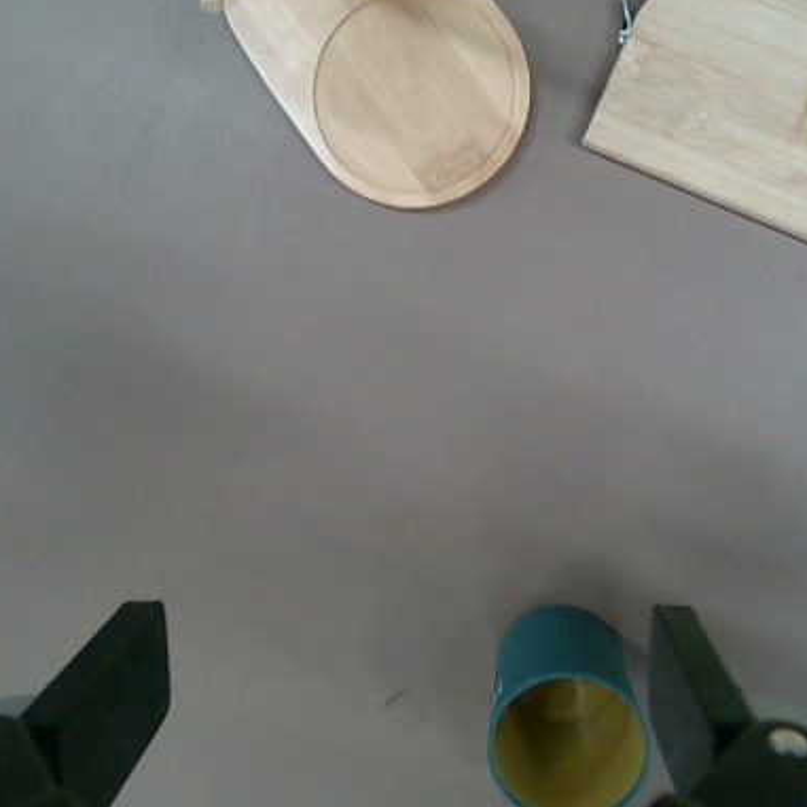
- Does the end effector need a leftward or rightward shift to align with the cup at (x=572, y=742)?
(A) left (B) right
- B
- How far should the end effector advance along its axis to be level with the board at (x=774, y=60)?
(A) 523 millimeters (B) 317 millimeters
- B
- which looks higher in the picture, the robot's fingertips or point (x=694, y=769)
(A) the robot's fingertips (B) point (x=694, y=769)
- A
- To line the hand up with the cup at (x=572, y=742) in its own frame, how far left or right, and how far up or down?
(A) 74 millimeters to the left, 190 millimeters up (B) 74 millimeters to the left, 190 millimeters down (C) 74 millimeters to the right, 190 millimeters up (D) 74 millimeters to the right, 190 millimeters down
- D
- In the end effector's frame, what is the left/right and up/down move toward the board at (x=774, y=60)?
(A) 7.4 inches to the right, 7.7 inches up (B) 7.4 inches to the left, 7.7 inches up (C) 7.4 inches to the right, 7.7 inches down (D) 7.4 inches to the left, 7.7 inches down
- A
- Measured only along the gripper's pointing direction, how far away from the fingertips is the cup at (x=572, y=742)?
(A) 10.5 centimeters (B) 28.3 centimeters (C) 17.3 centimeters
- B
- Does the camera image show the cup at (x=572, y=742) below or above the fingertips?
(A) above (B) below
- B
